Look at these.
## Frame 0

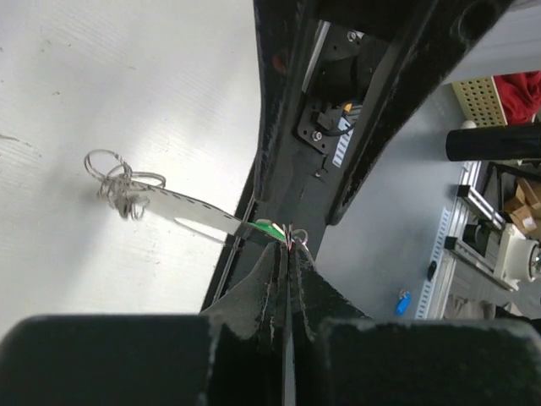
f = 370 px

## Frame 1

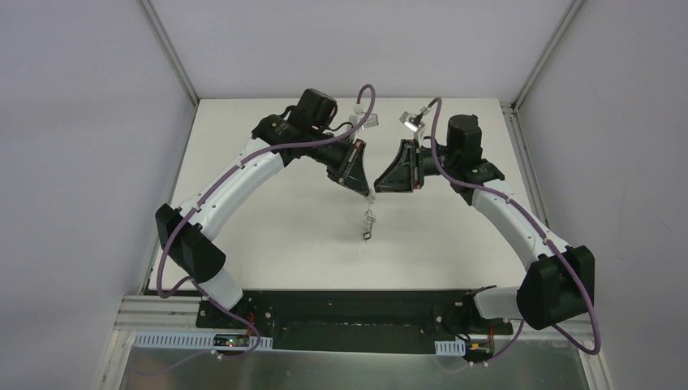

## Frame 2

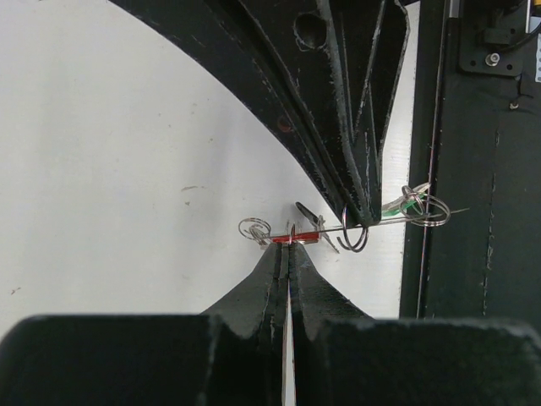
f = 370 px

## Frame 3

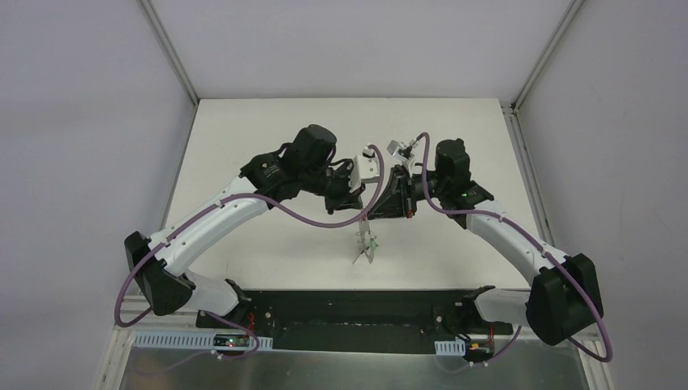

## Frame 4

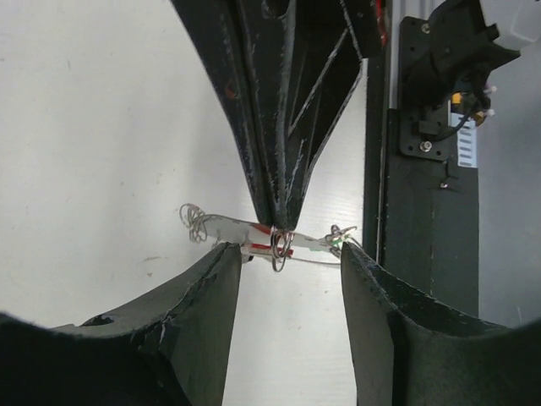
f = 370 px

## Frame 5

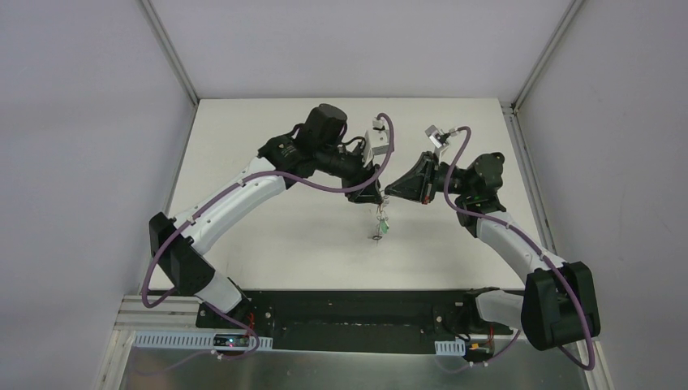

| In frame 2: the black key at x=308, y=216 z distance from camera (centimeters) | 38.4 |
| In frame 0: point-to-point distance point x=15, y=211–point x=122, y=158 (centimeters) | 10.0 |
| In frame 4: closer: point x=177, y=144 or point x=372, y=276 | point x=372, y=276 |
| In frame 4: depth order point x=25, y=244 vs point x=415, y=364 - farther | point x=25, y=244 |
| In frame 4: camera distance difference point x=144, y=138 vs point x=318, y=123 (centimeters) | 25.9 |
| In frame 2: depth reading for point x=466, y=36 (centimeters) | 38.2 |
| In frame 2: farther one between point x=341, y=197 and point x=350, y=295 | point x=350, y=295 |
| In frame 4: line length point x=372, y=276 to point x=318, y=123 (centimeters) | 7.4 |
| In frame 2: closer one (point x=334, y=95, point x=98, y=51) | point x=334, y=95 |
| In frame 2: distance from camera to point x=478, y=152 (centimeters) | 38.0 |
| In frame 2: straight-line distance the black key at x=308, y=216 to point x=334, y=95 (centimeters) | 28.4 |
